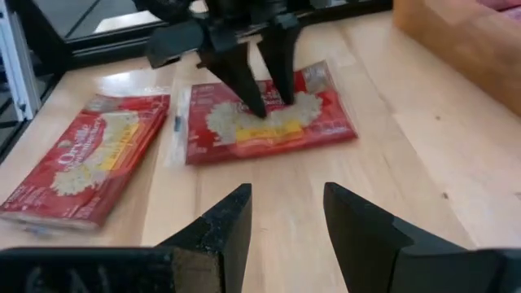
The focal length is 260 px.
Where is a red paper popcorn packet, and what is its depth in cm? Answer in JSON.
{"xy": [66, 196], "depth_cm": 22.0}
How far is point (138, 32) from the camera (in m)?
0.409
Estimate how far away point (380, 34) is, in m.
0.339
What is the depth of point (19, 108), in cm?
33.1
